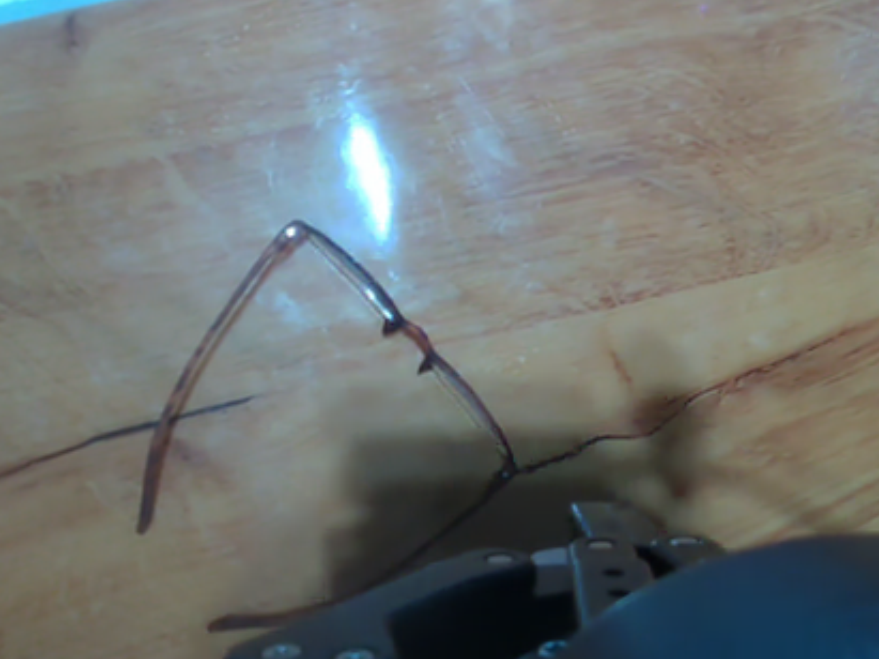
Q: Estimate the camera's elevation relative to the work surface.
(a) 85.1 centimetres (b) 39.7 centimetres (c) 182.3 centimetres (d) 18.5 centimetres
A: b
